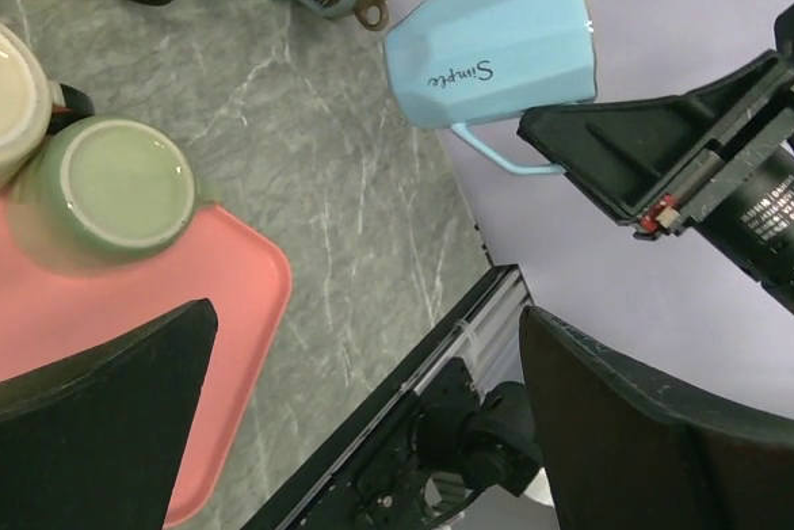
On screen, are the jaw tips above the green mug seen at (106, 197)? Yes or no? no
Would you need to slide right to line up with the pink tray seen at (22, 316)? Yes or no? no
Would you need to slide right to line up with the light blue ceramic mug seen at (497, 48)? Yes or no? yes
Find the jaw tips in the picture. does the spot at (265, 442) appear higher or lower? lower
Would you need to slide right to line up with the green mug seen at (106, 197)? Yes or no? no
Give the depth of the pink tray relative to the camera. 0.318 meters
